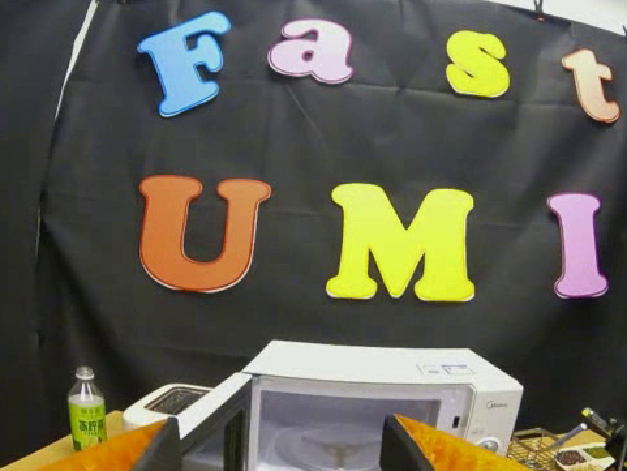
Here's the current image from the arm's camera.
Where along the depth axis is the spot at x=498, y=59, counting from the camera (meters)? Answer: 1.030 m
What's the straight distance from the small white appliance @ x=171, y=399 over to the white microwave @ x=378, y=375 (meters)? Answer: 0.322 m
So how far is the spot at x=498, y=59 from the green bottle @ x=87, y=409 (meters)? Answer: 1.347 m
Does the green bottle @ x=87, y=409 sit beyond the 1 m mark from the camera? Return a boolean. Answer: False
